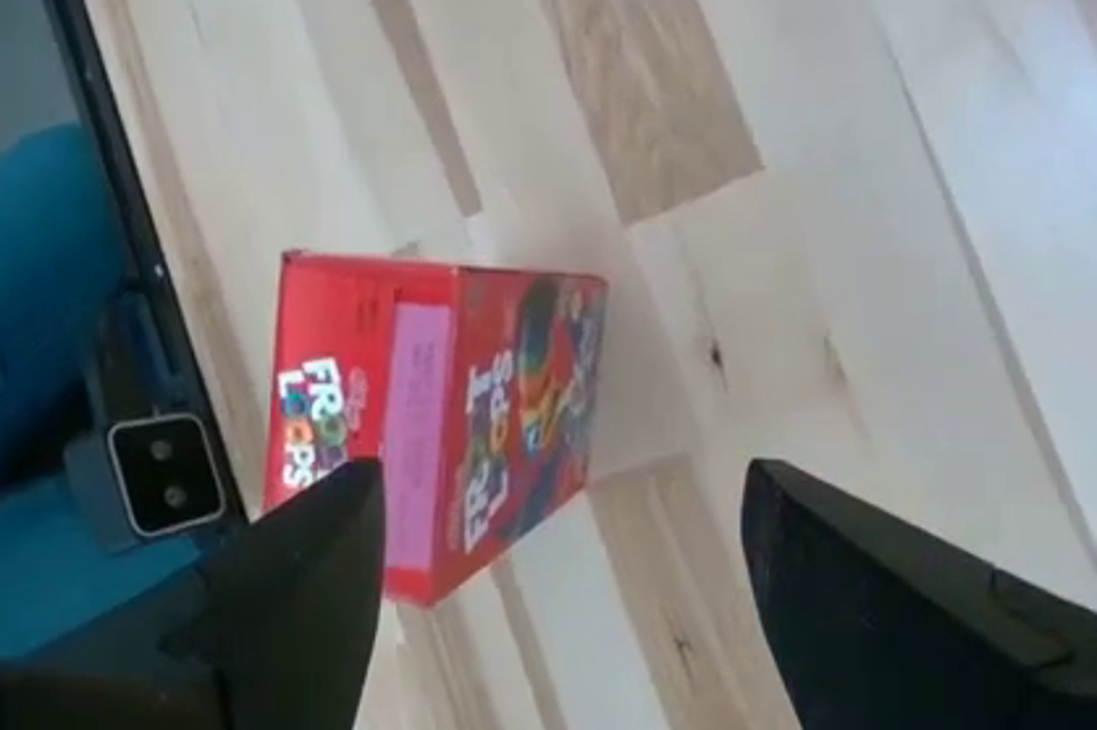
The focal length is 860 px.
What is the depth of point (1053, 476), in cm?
23.0
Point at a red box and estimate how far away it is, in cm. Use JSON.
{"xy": [439, 424], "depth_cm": 17.3}
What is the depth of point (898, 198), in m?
0.24
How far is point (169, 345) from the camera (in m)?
0.36
